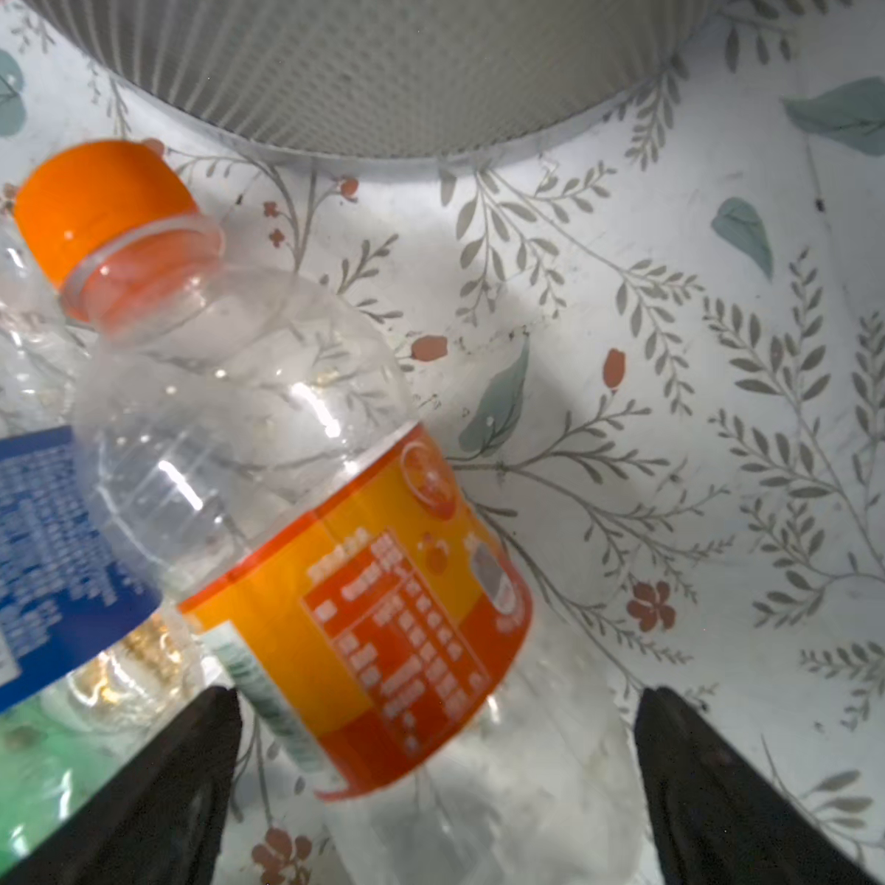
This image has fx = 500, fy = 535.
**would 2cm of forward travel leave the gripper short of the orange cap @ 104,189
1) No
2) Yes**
2

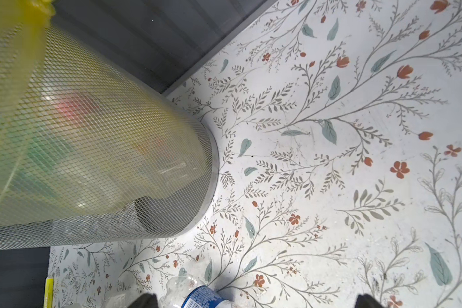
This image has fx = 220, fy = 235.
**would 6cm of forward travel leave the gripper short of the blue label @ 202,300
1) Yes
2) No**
1

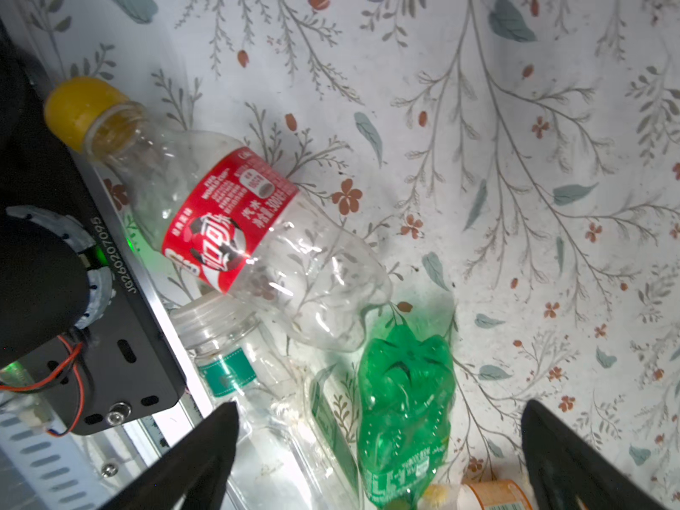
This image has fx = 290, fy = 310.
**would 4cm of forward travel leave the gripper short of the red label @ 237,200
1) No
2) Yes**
2

